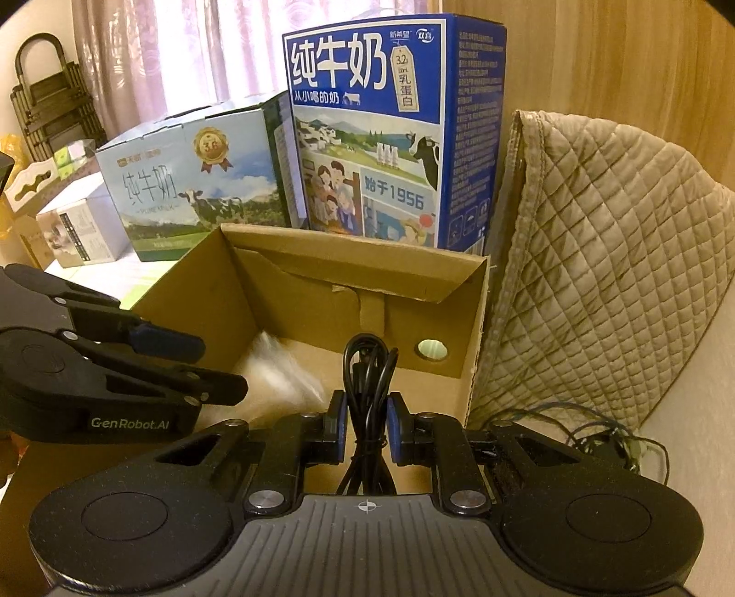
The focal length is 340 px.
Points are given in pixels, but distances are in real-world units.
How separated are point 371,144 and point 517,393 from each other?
18.28 inches

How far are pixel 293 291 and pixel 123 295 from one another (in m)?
0.321

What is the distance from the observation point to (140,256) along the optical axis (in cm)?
45.4

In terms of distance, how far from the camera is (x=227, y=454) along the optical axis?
71mm

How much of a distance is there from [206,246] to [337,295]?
113mm

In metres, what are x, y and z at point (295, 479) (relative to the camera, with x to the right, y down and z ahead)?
(-0.015, 0.033, 0.064)

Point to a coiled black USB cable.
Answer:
(367, 367)

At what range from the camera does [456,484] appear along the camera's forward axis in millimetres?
62

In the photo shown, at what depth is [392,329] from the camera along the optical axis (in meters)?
0.269

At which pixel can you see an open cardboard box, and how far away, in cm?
(353, 256), 22.9 cm

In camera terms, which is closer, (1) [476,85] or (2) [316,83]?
(1) [476,85]

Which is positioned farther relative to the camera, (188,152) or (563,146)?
(188,152)

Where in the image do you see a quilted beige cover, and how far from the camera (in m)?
[597,253], 0.347 m

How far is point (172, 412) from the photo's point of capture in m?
0.111

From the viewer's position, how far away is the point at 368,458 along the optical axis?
0.120 metres

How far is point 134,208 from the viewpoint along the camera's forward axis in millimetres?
389

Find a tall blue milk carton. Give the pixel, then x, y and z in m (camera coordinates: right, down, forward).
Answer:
[391,128], at (0.021, -0.165, 0.268)

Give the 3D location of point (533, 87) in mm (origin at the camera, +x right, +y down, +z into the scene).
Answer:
(190, -264, 294)

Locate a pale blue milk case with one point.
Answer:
(188, 183)

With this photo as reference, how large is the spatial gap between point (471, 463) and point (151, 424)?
4.14 inches

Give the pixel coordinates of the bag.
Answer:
(275, 372)

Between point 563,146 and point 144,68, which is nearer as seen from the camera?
point 563,146

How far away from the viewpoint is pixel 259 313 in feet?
1.061
